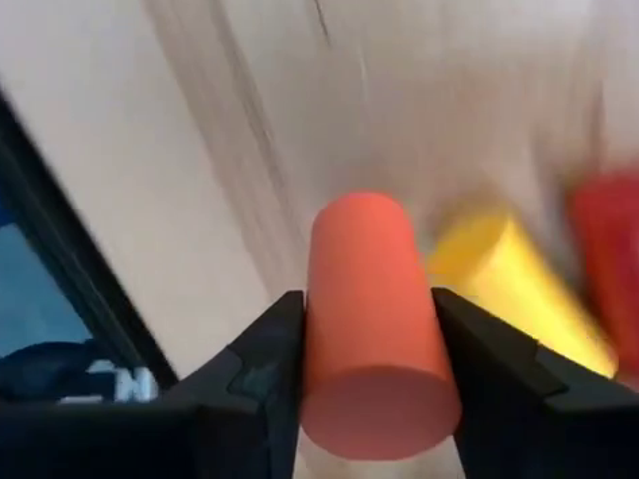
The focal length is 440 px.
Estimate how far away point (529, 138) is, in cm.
12.2
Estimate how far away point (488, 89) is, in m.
0.117
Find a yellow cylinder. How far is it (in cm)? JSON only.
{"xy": [487, 263], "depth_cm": 11.3}
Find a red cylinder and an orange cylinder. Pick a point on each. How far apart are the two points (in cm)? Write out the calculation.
Red cylinder: at (638, 208), depth ≈ 10.8 cm
Orange cylinder: at (379, 406), depth ≈ 7.5 cm
Difference in the image plane ≈ 7.8 cm
Depth difference = 10.8 - 7.5 = 3.3 cm
Total distance = √(difference in the image plane² + depth difference²) = √(7.8² + 3.3²) = 8.5 cm
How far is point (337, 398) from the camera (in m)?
0.074
